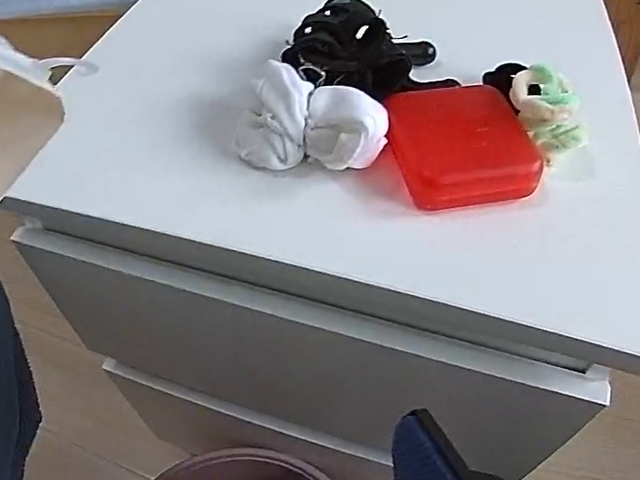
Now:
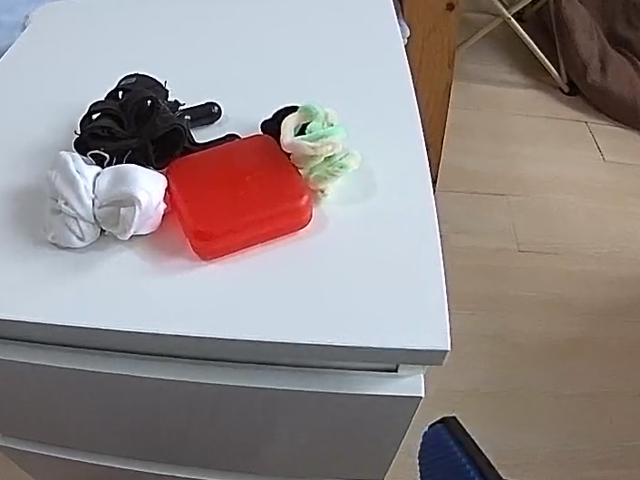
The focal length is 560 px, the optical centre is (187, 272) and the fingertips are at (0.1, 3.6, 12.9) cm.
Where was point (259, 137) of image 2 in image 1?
[483, 88]
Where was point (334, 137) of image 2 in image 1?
[571, 105]
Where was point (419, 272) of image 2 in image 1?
[633, 270]
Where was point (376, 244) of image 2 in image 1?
[596, 231]
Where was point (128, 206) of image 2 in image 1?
[349, 133]
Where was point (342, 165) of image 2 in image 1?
[574, 136]
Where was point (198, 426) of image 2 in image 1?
[352, 391]
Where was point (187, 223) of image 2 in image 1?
[408, 164]
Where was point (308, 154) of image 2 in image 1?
[543, 117]
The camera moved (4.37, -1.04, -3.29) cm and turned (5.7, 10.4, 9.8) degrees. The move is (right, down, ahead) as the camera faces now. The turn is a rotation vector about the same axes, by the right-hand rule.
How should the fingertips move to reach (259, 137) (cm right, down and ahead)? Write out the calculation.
In image 1: (483, 88)
Lens distortion: too large to triangulate
Depth by eye: about 29.1 cm
Right of the camera: about 3.8 cm
Down from the camera: about -7.2 cm
Offset = (right, down, depth) - fingertips = (3.8, -7.2, 29.1) - (0.1, 3.6, 12.9) = (3.7, -10.8, 16.2) cm
If I closed now, would that point be between the fingertips? no
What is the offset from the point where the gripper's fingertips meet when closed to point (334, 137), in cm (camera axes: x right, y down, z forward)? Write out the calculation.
In image 1: (571, 105)
Lens distortion: too large to triangulate
Depth by eye: about 26.0 cm
Right of the camera: about 7.2 cm
Down from the camera: about -6.6 cm
Offset = (right, down, depth) - fingertips = (7.2, -6.6, 26.0) - (0.1, 3.6, 12.9) = (7.1, -10.2, 13.1) cm
If I closed now, would that point be between the fingertips? no
